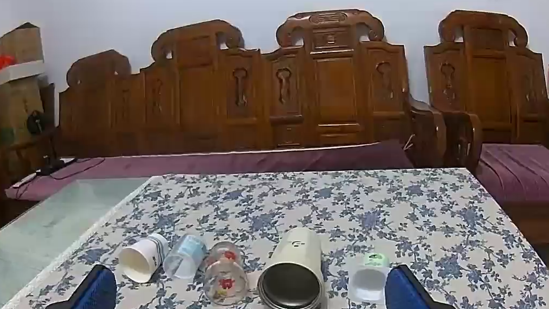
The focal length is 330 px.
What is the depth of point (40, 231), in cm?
78.5
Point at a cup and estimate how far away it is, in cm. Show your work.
Position in the image: (139, 260)
Edges: (128, 245), (159, 267)
Size in the image = √((159 − 128)² + (267 − 245)²) = 38 px
True size ≈ 6.6 cm
Distance from the camera = focal length × true size / size in the image = 330 × 6.6 / 38 = 57.3 cm
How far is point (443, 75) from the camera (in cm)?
134.5
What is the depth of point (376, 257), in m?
0.469
